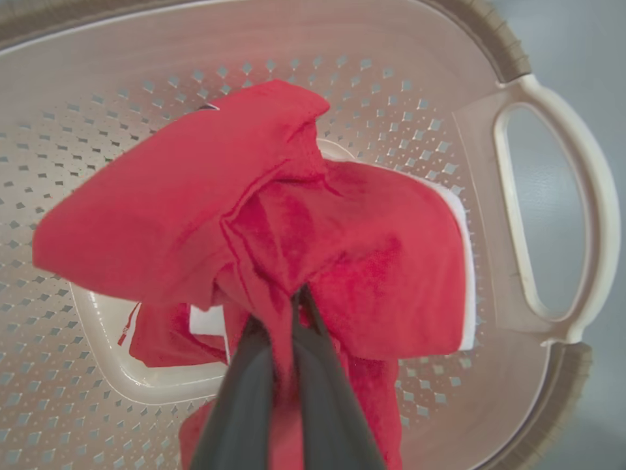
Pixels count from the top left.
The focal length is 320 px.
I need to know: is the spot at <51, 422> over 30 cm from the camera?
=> nope
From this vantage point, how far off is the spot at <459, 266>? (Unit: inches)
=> around 4.5 in
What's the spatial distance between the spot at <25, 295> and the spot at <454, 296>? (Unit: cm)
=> around 23.3 cm
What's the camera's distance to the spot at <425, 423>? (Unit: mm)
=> around 166 mm
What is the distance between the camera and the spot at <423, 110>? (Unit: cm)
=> around 14.2 cm
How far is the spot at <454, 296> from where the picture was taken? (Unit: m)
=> around 0.114 m
